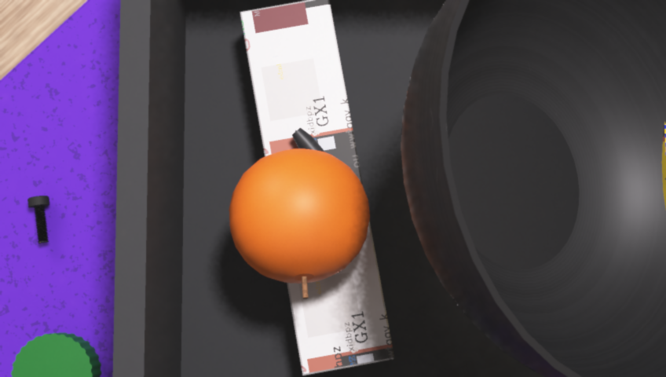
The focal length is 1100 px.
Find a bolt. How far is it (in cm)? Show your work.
Position in the image: (40, 216)
Edges: (37, 195), (43, 241)
Span in the image = sqrt((43 - 37)^2 + (241 - 195)^2) = 46 px
Actual span: about 2.5 cm
Depth = focal length * actual span / span in the image = 1100 * 2.5 / 46 = 59.8 cm
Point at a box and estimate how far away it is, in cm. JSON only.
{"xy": [320, 109], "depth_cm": 56.0}
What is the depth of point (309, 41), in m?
0.564
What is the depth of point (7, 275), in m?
0.593
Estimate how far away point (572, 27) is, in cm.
49.7
